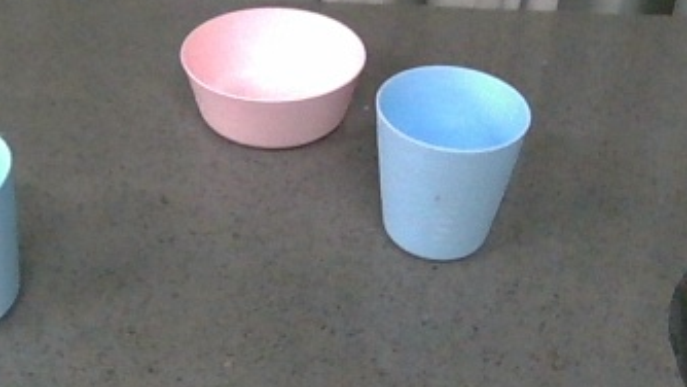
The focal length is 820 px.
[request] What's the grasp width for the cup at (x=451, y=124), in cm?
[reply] 7 cm.
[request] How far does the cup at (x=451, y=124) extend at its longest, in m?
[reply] 0.10 m.
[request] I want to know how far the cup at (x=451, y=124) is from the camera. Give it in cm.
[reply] 46 cm.
